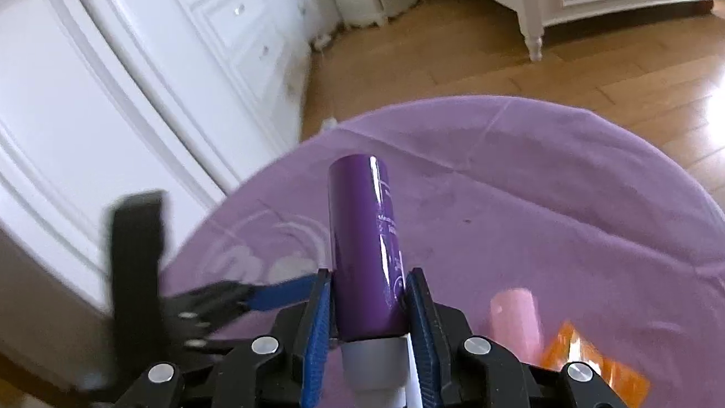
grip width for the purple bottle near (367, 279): 2.4 centimetres
